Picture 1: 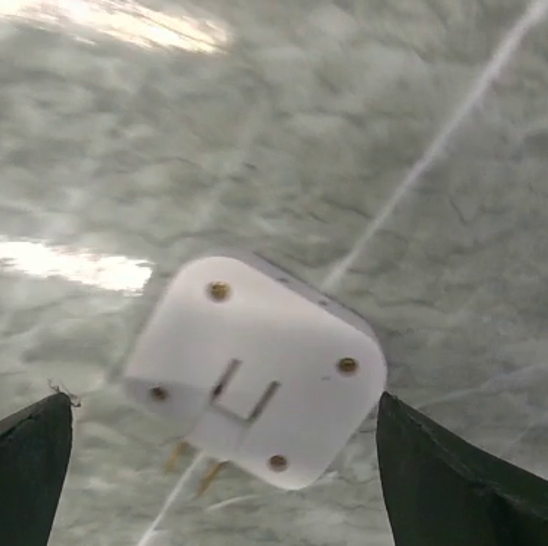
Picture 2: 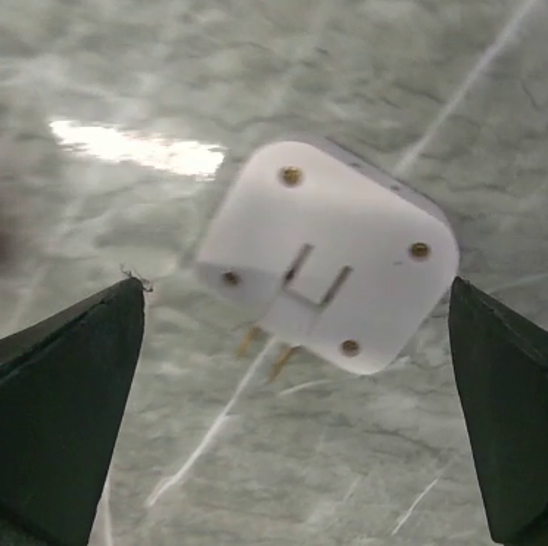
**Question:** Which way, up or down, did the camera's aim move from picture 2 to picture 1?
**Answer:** up

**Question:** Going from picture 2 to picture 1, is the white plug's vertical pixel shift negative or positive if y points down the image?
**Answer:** positive

